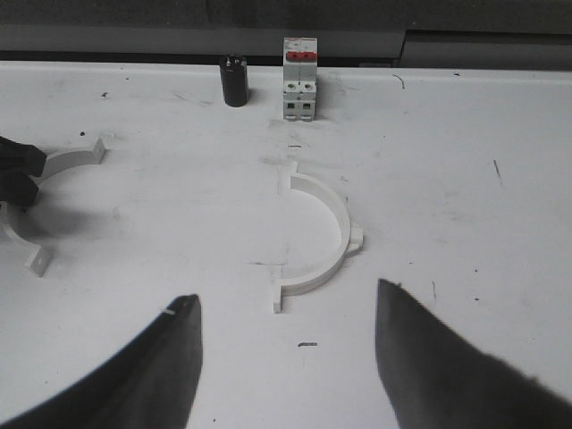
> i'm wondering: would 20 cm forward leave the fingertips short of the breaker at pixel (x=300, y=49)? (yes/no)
yes
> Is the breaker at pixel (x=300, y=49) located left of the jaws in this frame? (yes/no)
no
